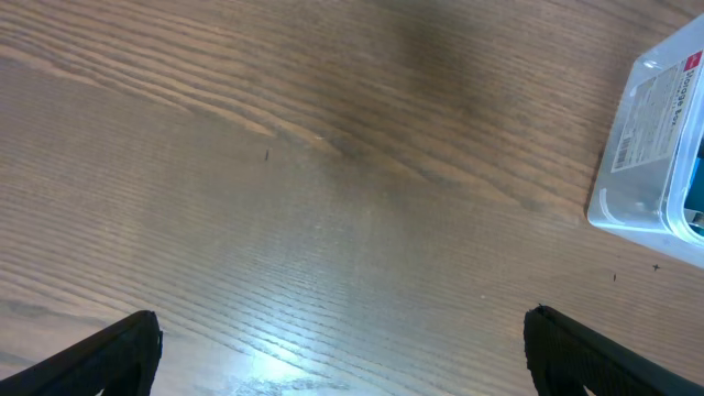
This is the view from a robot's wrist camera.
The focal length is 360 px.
Quick one: depth of point (263,94), in millimetres?
311 mm

How far into the scene is point (636,183), counting from the camera, in millimetres?
251 mm

Depth of point (271,325) from the viewer, in millimetres?
296 mm

For point (675,35) and point (597,90), which is farther from the camera?
point (597,90)

Say the depth of point (429,237). Answer in millimetres.
305 mm

Point (429,237) from point (92,117), distance, in millimetres?
308 mm

